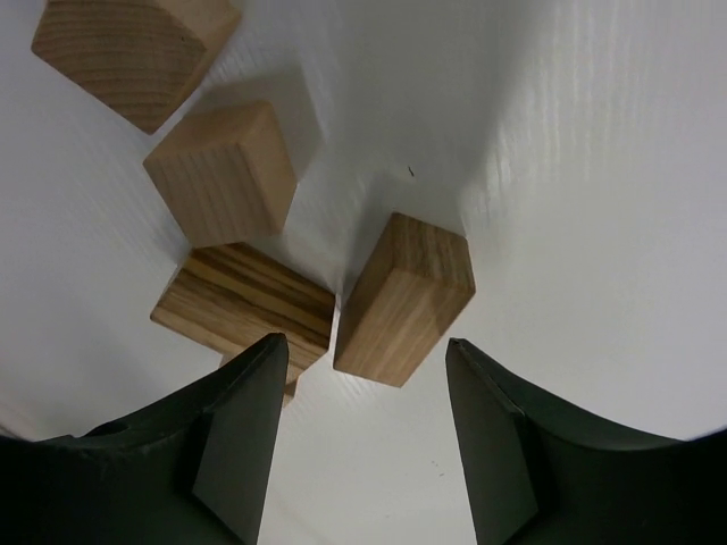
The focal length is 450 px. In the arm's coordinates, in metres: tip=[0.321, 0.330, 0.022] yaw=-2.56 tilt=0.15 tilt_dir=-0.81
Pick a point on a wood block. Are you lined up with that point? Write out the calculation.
Wood block: pixel (415, 286)
Where the gripper would land: (363, 325)
Gap right in the image ≈ 0.016 m
Gap up in the image ≈ 0.019 m
Image right, in the arm's axes = (cos(yaw), sin(yaw)) = (cos(-2.56), sin(-2.56)) = (-0.836, -0.549)
Image up, in the arm's axes = (-sin(yaw), cos(yaw)) = (0.549, -0.836)
Move = gap right × image right + gap up × image up = 0.016 × (-0.836, -0.549) + 0.019 × (0.549, -0.836) = (-0.003, -0.025) m
Target = tip + move = (0.321, 0.330) + (-0.003, -0.025) = (0.318, 0.305) m
Distance to move = √((-0.003)² + (-0.025)²) = 0.025 m
Lined up (within 0.02 m)? 0.025 ≥ 0.02, so no
